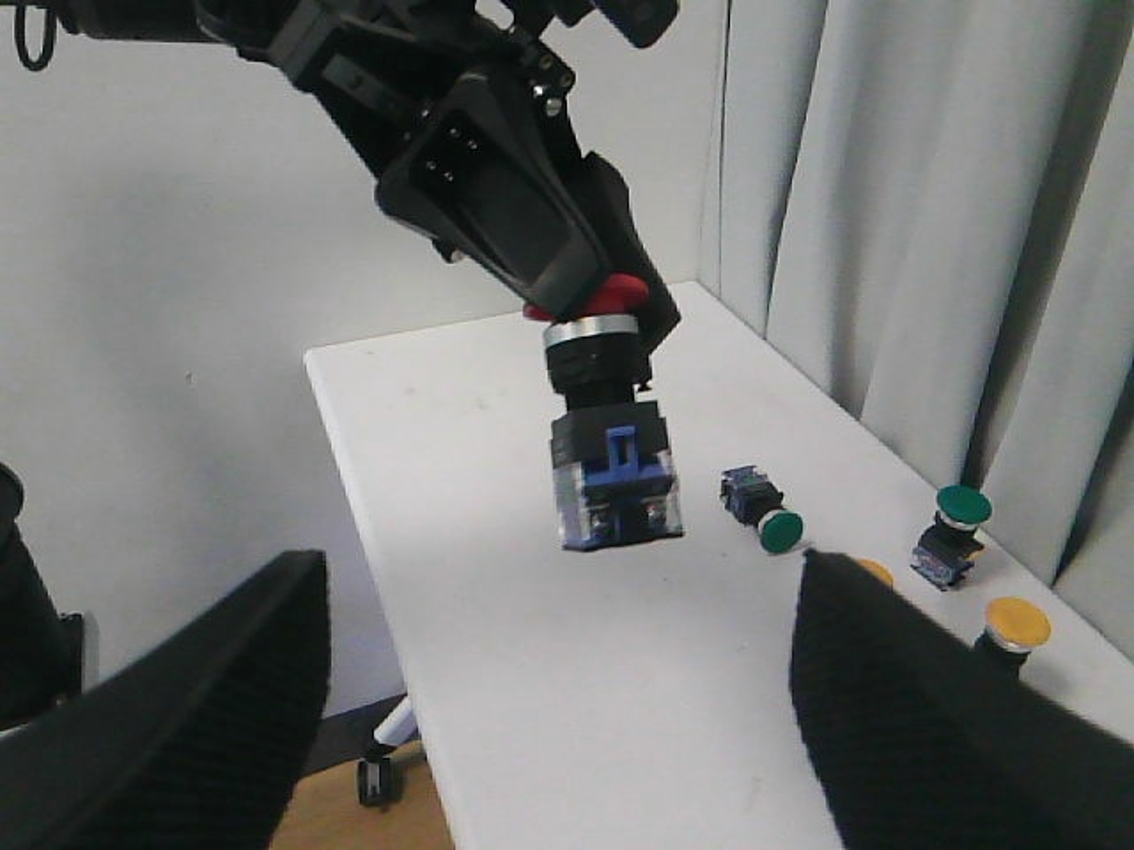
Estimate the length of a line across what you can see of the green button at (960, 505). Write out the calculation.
True size ≈ 3.8 cm
Opposite edges: (938, 505), (991, 505)
Apparent size = 991 − 938 = 53 px
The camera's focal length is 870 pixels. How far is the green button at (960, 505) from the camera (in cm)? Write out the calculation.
Distance from the camera = focal length × true size / apparent size = 870 × 3.8 / 53 = 62.4 cm
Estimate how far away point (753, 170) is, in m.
0.912
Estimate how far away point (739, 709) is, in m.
0.596
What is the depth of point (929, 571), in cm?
69.5
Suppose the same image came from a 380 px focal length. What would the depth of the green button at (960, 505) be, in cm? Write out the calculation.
Distance from the camera = focal length × true size / apparent size = 380 × 3.8 / 53 = 27.2 cm
